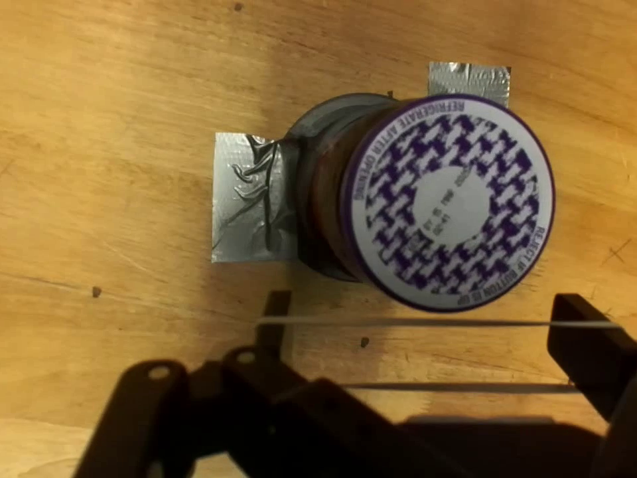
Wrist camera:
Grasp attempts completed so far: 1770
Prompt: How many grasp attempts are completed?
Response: So far, 1770 grasp attempts have been completed.

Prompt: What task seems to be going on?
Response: Handling a lidded jar with a gripper

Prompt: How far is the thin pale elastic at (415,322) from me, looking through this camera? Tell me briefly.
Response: 28.8 cm from the camera.

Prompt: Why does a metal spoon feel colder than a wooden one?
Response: Metal conducts heat away from your hand faster than wood does.

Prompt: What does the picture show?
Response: A jar with a purple and white lid sits tilted on a dark round base taped to a wooden surface, with a black gripper in the foreground.

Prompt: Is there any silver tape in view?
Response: Yes, there is.

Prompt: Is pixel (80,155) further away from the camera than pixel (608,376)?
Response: Yes.

